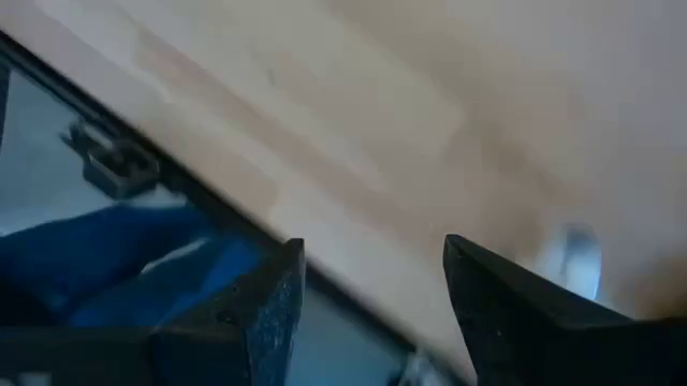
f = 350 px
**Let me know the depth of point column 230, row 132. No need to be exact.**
About 12 in.

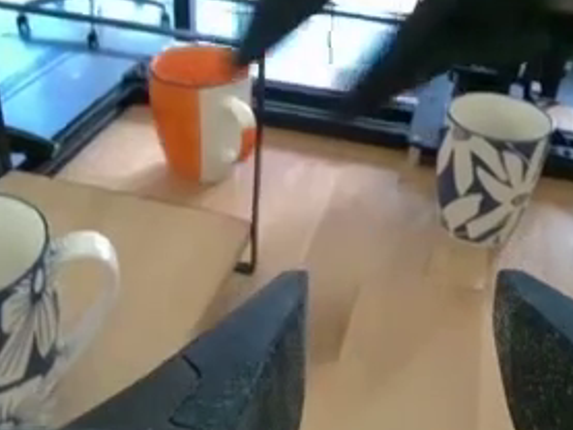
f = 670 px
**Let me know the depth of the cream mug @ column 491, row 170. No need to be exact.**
About 20 in.

